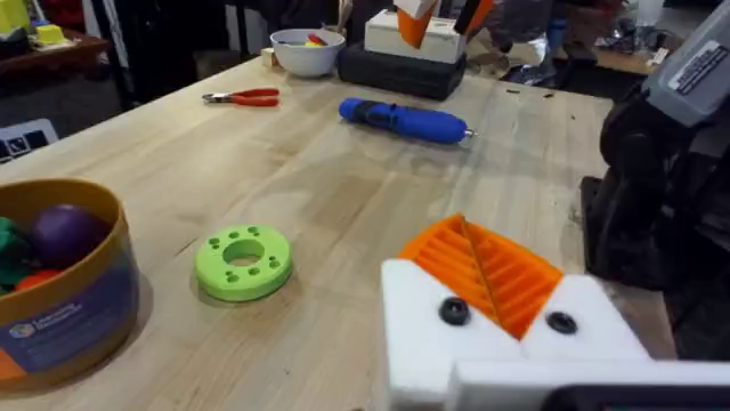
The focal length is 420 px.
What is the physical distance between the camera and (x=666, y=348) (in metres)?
0.349

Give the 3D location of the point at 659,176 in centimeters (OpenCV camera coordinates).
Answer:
(28.1, -3.1, 39.2)

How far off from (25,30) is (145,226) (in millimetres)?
1313

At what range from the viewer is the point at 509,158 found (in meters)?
0.612

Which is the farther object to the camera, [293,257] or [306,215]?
[306,215]

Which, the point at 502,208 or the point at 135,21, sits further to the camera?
the point at 135,21

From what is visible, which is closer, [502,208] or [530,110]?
[502,208]

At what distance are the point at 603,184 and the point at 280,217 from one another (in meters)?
0.361

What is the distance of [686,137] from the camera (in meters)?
0.365

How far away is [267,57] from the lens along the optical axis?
91.0 cm

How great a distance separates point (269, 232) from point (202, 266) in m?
0.071

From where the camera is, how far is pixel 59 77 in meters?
3.311

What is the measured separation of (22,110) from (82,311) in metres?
3.330

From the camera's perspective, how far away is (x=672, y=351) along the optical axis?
34.7cm

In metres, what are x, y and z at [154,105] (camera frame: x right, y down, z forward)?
(-0.355, -0.178, 0.712)

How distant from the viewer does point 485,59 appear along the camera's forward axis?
106.4 cm

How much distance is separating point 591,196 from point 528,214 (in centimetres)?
8.7

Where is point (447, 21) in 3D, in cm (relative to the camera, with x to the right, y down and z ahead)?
(17.3, -37.9, 83.6)

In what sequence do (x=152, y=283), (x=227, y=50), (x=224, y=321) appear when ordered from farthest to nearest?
(x=227, y=50) > (x=152, y=283) > (x=224, y=321)

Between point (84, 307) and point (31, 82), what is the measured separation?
3.883 m

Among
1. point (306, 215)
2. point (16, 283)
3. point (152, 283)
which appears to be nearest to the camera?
point (16, 283)

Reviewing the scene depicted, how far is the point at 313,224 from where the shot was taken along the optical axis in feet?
1.507

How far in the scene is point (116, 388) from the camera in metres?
0.295
